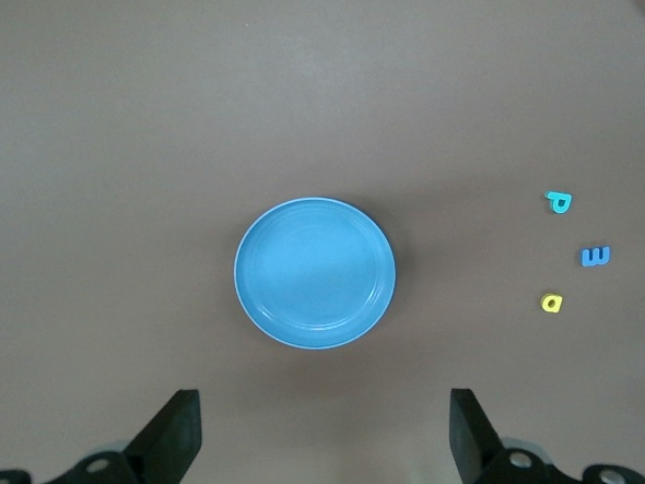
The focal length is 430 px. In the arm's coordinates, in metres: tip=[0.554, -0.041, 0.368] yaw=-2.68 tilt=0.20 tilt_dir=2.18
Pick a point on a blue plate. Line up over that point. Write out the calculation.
Blue plate: pixel (314, 269)
Going straight down, the gripper lands at: (335, 206)
Error right in the image ≈ -0.029 m
Error up in the image ≈ -0.083 m
Image right, in the arm's axes = (cos(yaw), sin(yaw)) = (cos(-2.68), sin(-2.68)) = (-0.895, -0.445)
Image up, in the arm's axes = (-sin(yaw), cos(yaw)) = (0.445, -0.895)
Move = error right × image right + error up × image up = -0.029 × (-0.895, -0.445) + (-0.083) × (0.445, -0.895) = (-0.011, 0.087) m
Goal = tip + move = (0.554, -0.041) + (-0.011, 0.087) = (0.543, 0.046) m
Distance to move = √((-0.011)² + 0.087²) = 0.088 m
Lined up before moving (within 0.02 m)? 0.088 ≥ 0.02, so no
